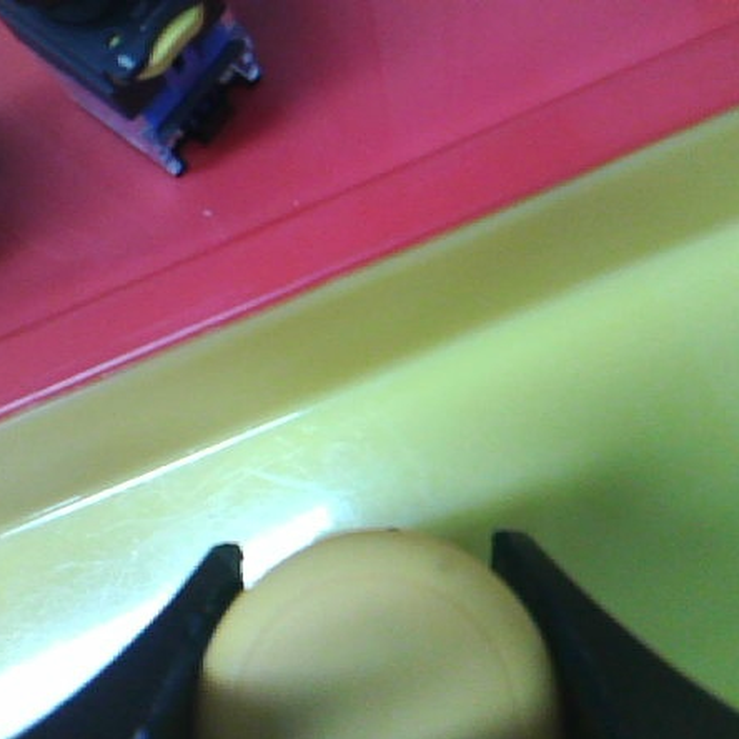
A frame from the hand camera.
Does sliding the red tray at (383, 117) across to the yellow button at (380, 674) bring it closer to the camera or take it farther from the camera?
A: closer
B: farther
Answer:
A: closer
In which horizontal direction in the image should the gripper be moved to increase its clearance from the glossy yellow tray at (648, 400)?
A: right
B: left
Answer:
B: left
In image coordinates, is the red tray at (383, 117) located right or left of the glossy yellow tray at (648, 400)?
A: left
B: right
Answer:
A: left
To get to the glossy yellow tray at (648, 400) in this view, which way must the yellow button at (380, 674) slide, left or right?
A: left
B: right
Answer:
B: right
